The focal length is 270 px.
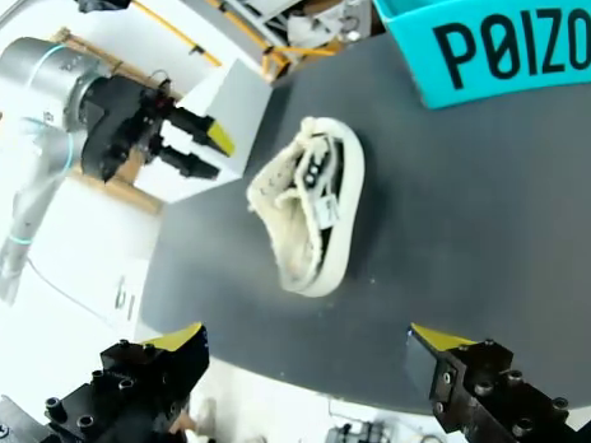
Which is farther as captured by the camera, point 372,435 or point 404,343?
point 372,435

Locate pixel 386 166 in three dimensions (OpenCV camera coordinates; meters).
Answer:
(0.121, -0.076, 0.344)

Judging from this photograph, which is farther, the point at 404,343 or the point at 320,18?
the point at 320,18

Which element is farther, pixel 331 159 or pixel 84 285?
pixel 84 285

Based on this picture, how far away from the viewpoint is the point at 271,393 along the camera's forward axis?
1110mm

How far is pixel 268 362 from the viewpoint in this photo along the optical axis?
0.340m

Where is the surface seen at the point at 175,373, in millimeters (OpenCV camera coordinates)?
(-43, 52, 76)

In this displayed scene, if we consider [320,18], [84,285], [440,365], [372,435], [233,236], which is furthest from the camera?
[320,18]

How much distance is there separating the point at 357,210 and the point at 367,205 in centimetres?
1.6

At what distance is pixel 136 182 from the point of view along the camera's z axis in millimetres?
707

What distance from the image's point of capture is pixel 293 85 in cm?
60.5

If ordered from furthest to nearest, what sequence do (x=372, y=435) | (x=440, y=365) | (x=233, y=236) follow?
(x=372, y=435), (x=233, y=236), (x=440, y=365)

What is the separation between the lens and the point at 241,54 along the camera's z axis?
77.41 inches

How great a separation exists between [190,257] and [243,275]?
21.0cm

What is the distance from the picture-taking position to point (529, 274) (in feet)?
0.601

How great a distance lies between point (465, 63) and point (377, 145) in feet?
0.584

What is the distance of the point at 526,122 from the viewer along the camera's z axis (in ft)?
0.746

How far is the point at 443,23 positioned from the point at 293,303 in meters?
0.398

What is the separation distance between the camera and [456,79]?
0.878 ft

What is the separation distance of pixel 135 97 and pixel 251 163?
347 millimetres

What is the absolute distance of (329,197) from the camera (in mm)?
311

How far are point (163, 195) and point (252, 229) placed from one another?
428mm

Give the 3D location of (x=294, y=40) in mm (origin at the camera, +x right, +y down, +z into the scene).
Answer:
(-28, -1738, 2163)
